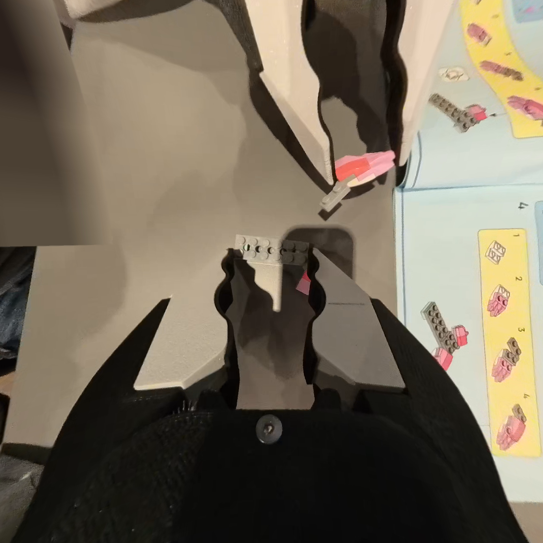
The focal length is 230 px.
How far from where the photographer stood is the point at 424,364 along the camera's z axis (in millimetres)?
68

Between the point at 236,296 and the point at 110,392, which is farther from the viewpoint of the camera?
the point at 236,296

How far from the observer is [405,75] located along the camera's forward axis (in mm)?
95

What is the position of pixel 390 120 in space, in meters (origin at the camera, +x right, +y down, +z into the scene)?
(0.058, -0.074, 0.112)

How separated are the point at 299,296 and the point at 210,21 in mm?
213

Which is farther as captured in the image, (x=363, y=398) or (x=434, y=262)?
(x=434, y=262)

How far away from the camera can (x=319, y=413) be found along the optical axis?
5.3 cm

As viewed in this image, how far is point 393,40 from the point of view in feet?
0.29

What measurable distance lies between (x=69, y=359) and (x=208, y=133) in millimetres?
189

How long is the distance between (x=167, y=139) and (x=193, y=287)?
5.08 inches

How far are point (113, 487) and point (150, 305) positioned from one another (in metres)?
0.13

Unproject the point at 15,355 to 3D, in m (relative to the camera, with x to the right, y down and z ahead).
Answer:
(-0.345, 0.113, 0.307)

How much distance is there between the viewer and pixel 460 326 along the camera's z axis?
147 millimetres

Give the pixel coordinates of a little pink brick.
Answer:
(304, 283)

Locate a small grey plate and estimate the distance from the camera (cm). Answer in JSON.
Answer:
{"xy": [333, 195], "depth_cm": 12.2}

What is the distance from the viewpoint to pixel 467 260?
0.15 metres

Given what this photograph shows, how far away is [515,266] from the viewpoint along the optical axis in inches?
5.78

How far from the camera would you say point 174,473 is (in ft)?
0.14

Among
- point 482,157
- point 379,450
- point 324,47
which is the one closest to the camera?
point 379,450
